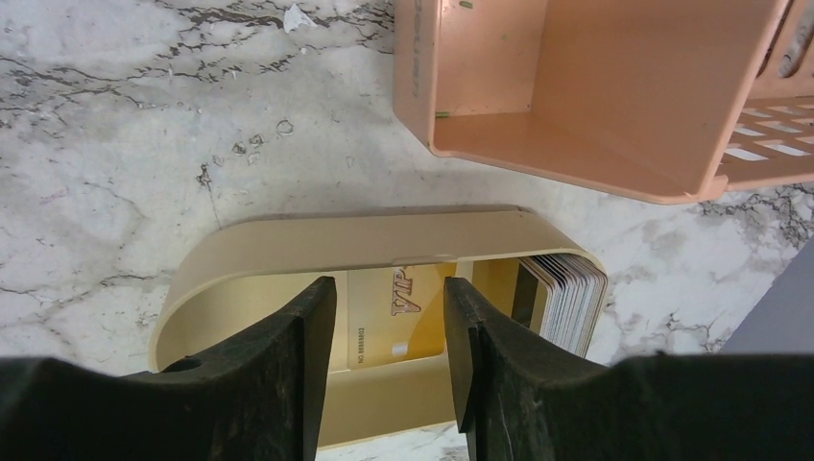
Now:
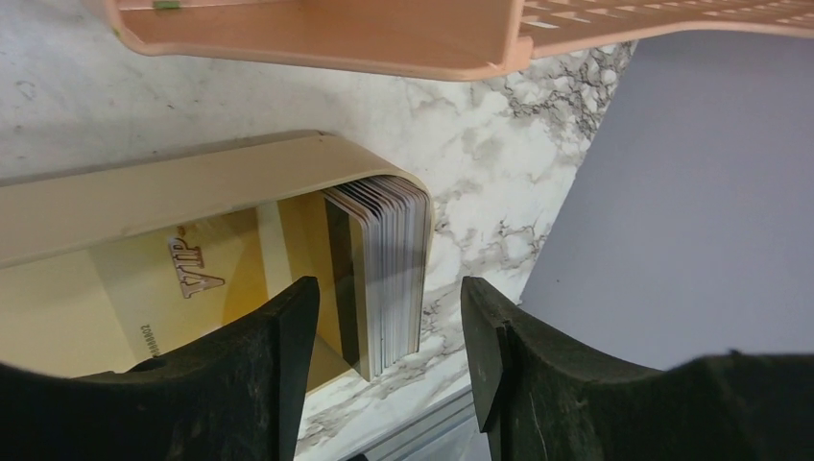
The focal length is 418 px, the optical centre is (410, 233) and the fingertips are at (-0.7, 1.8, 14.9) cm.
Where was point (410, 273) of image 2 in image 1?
[576, 343]
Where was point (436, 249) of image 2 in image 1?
[598, 325]
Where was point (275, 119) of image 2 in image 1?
[487, 193]
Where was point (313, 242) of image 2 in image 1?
[493, 295]
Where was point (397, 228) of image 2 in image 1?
[575, 300]
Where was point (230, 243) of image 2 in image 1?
[433, 282]
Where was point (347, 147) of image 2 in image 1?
[542, 224]
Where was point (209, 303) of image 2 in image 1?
[405, 323]
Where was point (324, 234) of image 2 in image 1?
[511, 292]
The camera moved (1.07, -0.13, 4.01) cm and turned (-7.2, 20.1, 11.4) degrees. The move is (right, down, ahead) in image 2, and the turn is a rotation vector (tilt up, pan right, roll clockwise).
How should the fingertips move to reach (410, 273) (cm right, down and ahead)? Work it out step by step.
In image 1: (576, 343)
Lens distortion: small
With the camera's turn undone = (576, 343) rotated by (7.2, -20.1, -11.4) degrees = (432, 264)
Shift in x = 432 - 410 = 22 px
Pixels from centre = 432 - 410 = 22 px
Depth = (focal length * move right - pixels from centre * move ahead) / shift = (418 * 1.07 - 22 * 4.01) / 22 = (447.26 - 88.22) / 22 = 359.04 / 22 = 16.3 cm
Right of the camera = (x - centre x) * depth / focal length = (410 - 410) * 16.3 / 418 = 0.0 cm
Down from the camera = (y - centre y) * depth / focal length = (273 - 233) * 16.3 / 418 = 1.6 cm
From the fingertips = (right, down, depth) - fingertips = (0.0, 1.6, 16.3) - (-0.7, 1.8, 14.9) = (0.7, -0.2, 1.4) cm
Would closing now pinch that exact spot? maybe
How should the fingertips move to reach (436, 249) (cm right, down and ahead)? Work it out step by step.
In image 1: (598, 325)
Lens distortion: small
With the camera's turn undone = (598, 325) rotated by (7.2, -20.1, -11.4) degrees = (447, 244)
Shift in x = 447 - 436 = 11 px
Pixels from centre = 447 - 410 = 37 px
Depth = (focal length * move right - pixels from centre * move ahead) / shift = (418 * 1.07 - 37 * 4.01) / 11 = (447.26 - 148.37) / 11 = 298.89 / 11 = 27.2 cm
Right of the camera = (x - centre x) * depth / focal length = (436 - 410) * 27.2 / 418 = 1.7 cm
Down from the camera = (y - centre y) * depth / focal length = (249 - 233) * 27.2 / 418 = 1.0 cm
From the fingertips = (right, down, depth) - fingertips = (1.7, 1.0, 27.2) - (-0.7, 1.8, 14.9) = (2.4, -0.8, 12.3) cm
Would closing now pinch that exact spot? no
